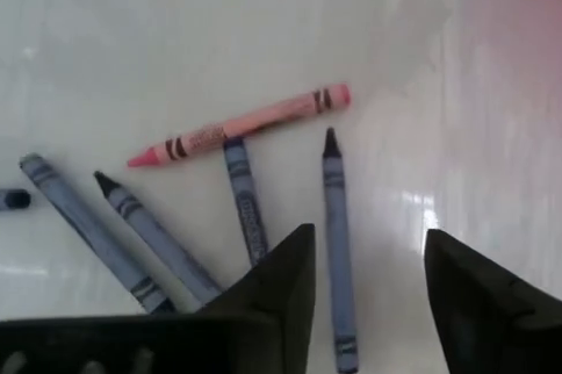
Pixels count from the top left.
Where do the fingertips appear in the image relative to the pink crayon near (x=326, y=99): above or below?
below
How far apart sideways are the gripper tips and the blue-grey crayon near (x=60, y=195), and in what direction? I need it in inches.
left by 4.6in
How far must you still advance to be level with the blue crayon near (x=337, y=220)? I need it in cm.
3.4cm
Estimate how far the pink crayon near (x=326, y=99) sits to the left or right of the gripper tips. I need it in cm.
left by 1.4cm
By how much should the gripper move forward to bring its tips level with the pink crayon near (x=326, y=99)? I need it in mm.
57mm
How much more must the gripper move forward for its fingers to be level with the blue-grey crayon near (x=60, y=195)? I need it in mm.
37mm
